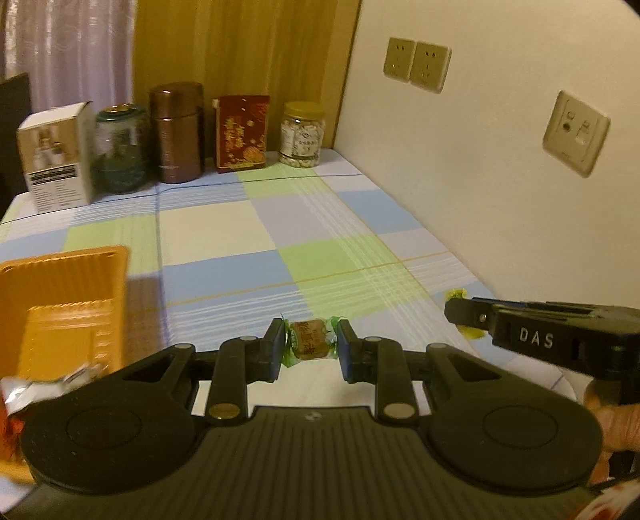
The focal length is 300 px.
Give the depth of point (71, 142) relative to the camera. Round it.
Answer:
Around 37 cm.
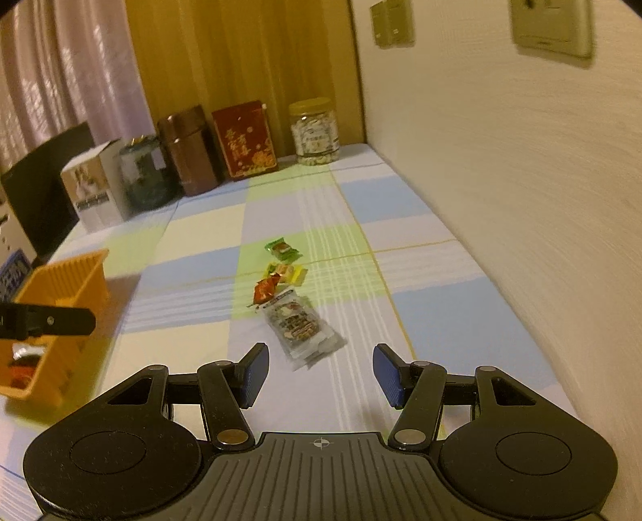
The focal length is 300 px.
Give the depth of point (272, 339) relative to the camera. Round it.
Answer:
Around 29 cm.
